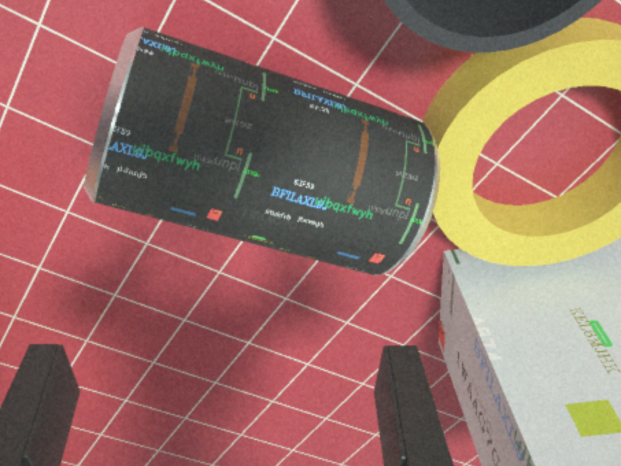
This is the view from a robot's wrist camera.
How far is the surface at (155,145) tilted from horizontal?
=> ~19°
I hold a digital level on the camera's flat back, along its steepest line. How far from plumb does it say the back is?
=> ~50°
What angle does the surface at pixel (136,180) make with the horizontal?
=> ~5°
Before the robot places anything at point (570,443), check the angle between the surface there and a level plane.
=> ~90°
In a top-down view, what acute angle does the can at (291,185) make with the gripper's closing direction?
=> ~21°
